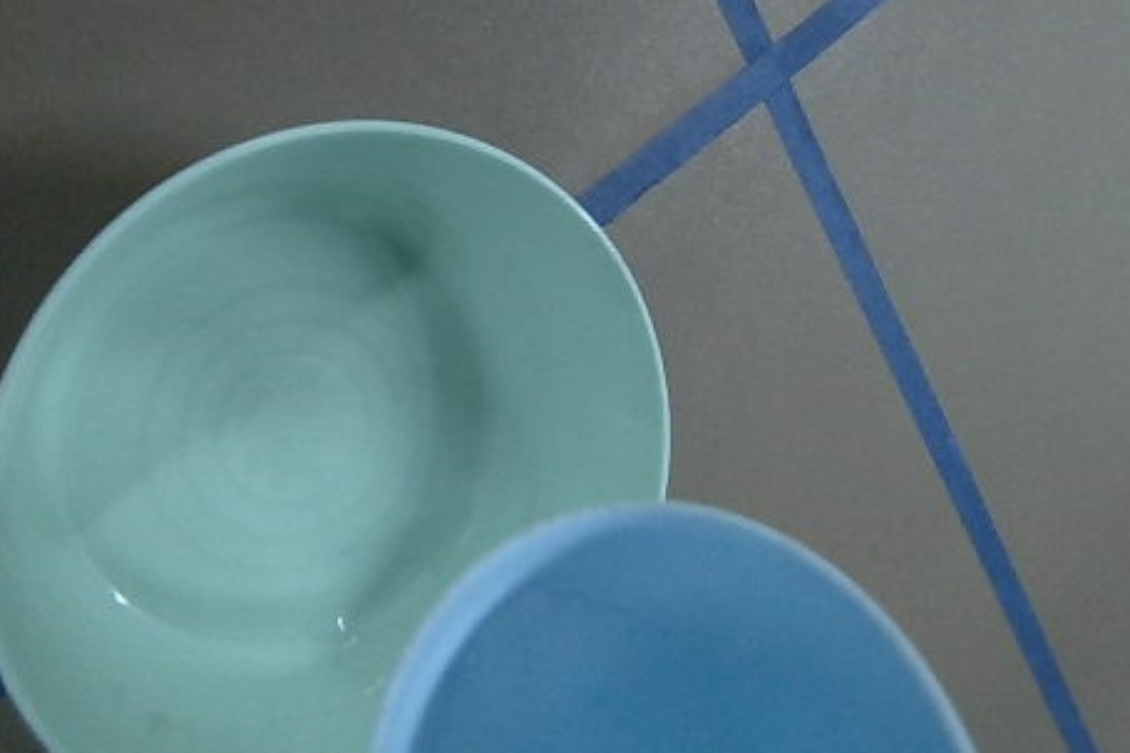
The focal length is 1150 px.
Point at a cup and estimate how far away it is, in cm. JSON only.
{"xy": [356, 351], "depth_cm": 23.1}
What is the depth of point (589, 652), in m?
0.151
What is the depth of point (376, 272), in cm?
23.1
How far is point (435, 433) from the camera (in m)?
0.240
